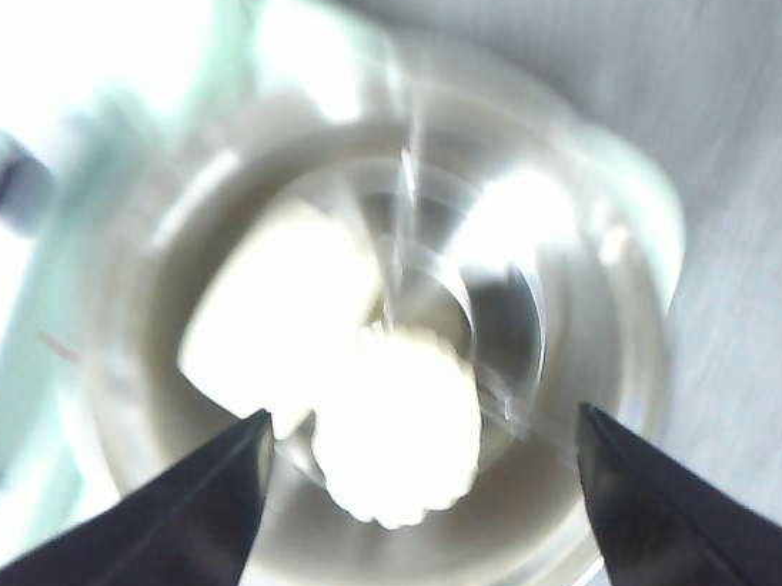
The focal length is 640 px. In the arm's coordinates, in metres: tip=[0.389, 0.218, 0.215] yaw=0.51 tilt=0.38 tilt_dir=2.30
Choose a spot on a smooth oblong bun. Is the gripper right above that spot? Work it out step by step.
Smooth oblong bun: pixel (277, 311)
Going straight down, the gripper lands at: (445, 373)
Error right in the image ≈ -0.046 m
Error up in the image ≈ 0.018 m
Image right, in the arm's axes = (cos(yaw), sin(yaw)) = (cos(0.51), sin(0.51)) = (0.873, 0.488)
Image up, in the arm's axes = (-sin(yaw), cos(yaw)) = (-0.488, 0.873)
Move = error right × image right + error up × image up = -0.046 × (0.873, 0.488) + 0.018 × (-0.488, 0.873) = (-0.049, -0.007) m
Target = tip + move = (0.389, 0.218) + (-0.049, -0.007) = (0.340, 0.211) m
Distance to move = √((-0.049)² + (-0.007)²) = 0.049 m
Lined up (within 0.02 m)? 0.049 ≥ 0.02, so no
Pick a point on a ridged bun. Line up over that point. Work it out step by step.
Ridged bun: pixel (394, 431)
Going straight down, the gripper lands at: (445, 373)
Error right in the image ≈ -0.015 m
Error up in the image ≈ -0.018 m
Image right, in the arm's axes = (cos(yaw), sin(yaw)) = (cos(0.51), sin(0.51)) = (0.873, 0.488)
Image up, in the arm's axes = (-sin(yaw), cos(yaw)) = (-0.488, 0.873)
Move = error right × image right + error up × image up = -0.015 × (0.873, 0.488) + (-0.018) × (-0.488, 0.873) = (-0.004, -0.023) m
Target = tip + move = (0.389, 0.218) + (-0.004, -0.023) = (0.385, 0.195) m
Distance to move = √((-0.004)² + (-0.023)²) = 0.023 m
Lined up already (within 0.02 m)? 0.023 ≥ 0.02, so no
